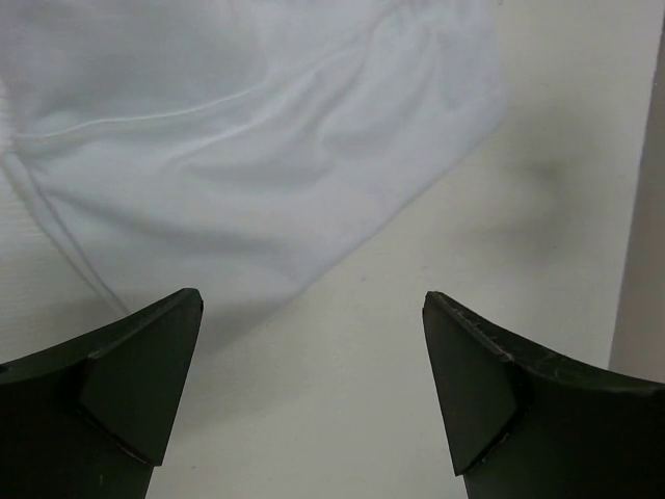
[request] For this image, determine the depth of the spot at column 251, row 440.
[reply] 282 mm
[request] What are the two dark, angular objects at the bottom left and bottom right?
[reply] They are the two fingers of a gripper.
[request] Less than 100 mm from the camera: is that where the clothing seen at column 240, row 146 is? True or false?
[reply] false
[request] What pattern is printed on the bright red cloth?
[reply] The cloth is plain white, not red.
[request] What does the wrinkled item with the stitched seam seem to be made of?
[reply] Fabric.
[request] Determine the distance from the clothing seen at column 240, row 146 to the spot at column 503, row 165.
[reply] 258 mm
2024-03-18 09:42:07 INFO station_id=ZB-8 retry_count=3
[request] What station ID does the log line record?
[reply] The log line records the station ID as ZB-8.
